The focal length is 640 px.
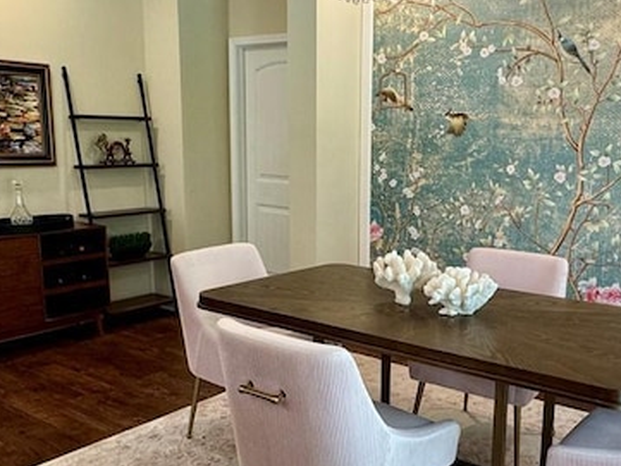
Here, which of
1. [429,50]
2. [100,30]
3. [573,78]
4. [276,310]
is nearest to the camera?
[276,310]

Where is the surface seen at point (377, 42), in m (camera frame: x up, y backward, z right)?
(1.26, -4.29, 0.45)

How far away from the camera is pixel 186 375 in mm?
3830

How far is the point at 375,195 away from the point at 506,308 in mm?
2150

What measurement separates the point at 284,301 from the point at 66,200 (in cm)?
289

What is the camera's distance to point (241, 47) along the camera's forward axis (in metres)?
5.15

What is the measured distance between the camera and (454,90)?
3922mm

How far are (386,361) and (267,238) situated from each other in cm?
273

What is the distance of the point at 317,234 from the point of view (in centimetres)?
420

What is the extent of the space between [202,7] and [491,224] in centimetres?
275

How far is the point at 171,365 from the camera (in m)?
4.01

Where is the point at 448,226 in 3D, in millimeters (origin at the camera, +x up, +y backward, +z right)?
(45, -4047, 884)

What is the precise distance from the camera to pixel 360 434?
1667mm

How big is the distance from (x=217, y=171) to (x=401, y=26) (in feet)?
6.37

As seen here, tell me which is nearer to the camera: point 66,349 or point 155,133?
point 66,349

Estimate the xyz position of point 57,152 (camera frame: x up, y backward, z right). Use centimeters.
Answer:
(55, -473, -170)

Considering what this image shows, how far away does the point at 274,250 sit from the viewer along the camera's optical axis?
206 inches

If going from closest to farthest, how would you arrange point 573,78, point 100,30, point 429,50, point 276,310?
point 276,310, point 573,78, point 429,50, point 100,30

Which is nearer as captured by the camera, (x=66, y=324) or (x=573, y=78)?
(x=573, y=78)

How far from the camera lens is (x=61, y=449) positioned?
2963mm

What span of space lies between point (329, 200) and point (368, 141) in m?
0.50

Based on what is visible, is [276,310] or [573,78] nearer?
[276,310]

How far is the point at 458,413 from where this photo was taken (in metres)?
3.17
